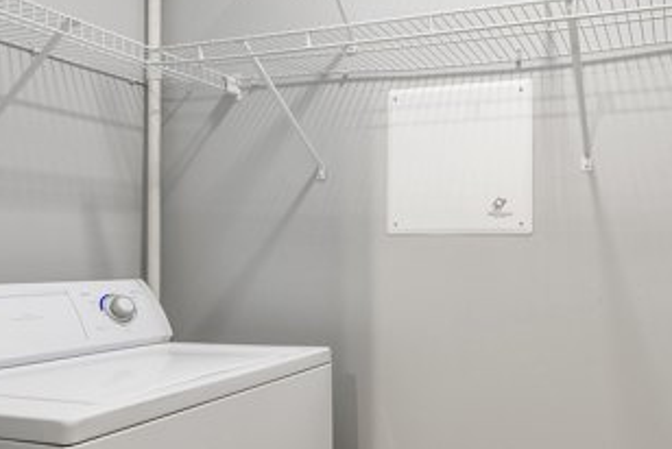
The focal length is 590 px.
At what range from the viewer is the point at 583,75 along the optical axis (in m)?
1.40

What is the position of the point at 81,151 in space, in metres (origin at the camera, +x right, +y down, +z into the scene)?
(-0.69, -0.20, 1.88)

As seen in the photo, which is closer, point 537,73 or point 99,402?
point 99,402

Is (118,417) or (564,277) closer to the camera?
(118,417)

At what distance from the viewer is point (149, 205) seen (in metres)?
2.03

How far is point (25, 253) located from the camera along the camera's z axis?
172 cm

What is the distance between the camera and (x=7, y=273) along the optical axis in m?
1.67

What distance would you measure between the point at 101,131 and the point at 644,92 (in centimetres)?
153

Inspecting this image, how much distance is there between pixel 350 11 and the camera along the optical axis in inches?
68.6

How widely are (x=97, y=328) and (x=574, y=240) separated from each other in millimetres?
1198

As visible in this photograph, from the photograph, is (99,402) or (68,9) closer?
(99,402)

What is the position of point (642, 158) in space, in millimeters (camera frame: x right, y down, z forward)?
(735, -162, 1316)

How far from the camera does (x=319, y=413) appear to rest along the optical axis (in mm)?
1463

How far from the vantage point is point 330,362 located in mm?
1560

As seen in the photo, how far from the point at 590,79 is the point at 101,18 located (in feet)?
4.62

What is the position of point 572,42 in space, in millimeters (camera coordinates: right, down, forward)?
(544, -417, 1301)

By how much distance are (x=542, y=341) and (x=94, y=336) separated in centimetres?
110

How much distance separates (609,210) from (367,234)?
66 cm

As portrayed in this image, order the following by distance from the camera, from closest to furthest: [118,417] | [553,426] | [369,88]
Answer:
[118,417] < [553,426] < [369,88]

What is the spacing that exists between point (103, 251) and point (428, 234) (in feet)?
3.26

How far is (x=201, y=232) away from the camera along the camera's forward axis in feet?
6.43

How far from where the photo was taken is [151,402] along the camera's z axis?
102 centimetres

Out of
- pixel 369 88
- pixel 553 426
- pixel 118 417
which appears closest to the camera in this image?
pixel 118 417
